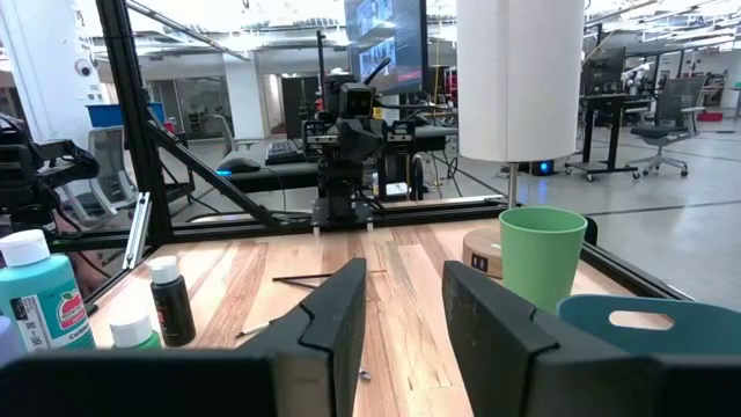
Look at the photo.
The planar move that aligns the end effector with the blue bottle @ (x=42, y=305) is 0.280 m left and 0.124 m down.
In the pointing direction, the distance still to close between the jaws and the green bottle @ (x=134, y=336) is 0.143 m.
Laterally, the green bottle @ (x=134, y=336) lies away from the gripper tips by 0.196 m left.
Depth-wise, along the approach, the blue bottle @ (x=42, y=305) lies in front of the fingers by 0.162 m.
